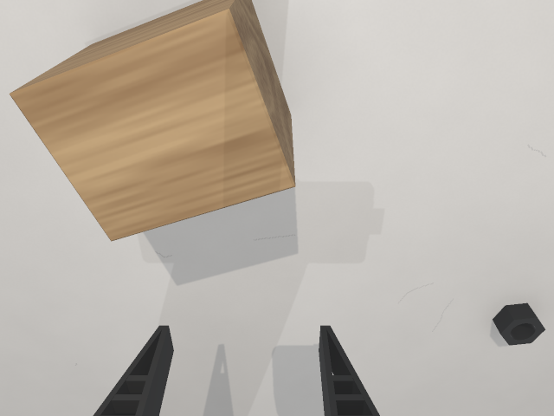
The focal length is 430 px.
From where the picture was taken, the block located at column 167, row 118 is about 109 mm away.
The gripper's remaining advance to be level with the nut located at column 515, row 318 is 63 mm.
Seen from the wrist camera, the block located at column 167, row 118 is offset from the fingertips by 18 mm left.
Measured from the fingertips, point column 426, row 406 is 195 mm away.
In the photo, the nut located at column 515, row 318 is found to the right of the gripper.
Relative to the jaws, the side-to-side position of point column 507, row 295 is 127 mm right.
